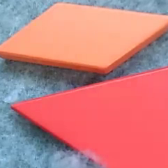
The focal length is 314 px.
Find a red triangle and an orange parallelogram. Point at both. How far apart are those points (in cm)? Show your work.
Red triangle: pixel (132, 132), depth ≈ 12.1 cm
Orange parallelogram: pixel (83, 34), depth ≈ 12.6 cm
Offset across the image ≈ 4.4 cm
Depth offset = 12.6 - 12.1 = 0.5 cm
Total distance = sqrt(offset across the image^2 + depth offset^2) = sqrt(4.4^2 + 0.5^2) = 4.4 cm
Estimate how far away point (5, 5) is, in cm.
14.1
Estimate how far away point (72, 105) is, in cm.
12.5
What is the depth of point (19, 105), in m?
0.128
